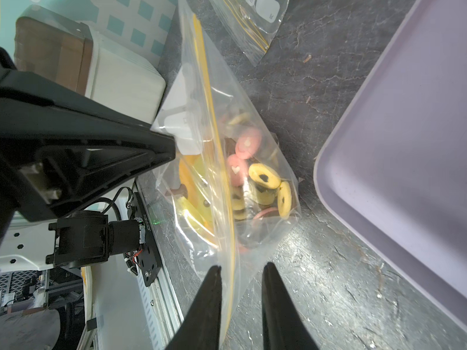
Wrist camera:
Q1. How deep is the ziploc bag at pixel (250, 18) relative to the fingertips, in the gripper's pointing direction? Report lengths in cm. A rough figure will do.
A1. 22 centimetres along the approach axis.

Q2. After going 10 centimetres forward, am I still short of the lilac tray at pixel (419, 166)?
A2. no

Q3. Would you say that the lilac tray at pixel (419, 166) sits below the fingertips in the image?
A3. No.

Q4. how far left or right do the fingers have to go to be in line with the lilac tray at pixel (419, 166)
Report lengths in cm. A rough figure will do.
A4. 12 centimetres to the right to line up with the lilac tray at pixel (419, 166).

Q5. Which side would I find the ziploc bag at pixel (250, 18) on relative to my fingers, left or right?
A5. Right, no doubt.

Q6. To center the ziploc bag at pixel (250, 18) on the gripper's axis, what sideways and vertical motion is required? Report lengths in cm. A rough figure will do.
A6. Aligning the claw with the ziploc bag at pixel (250, 18) in the gripper frame takes 1 centimetre to the right and 13 centimetres up.

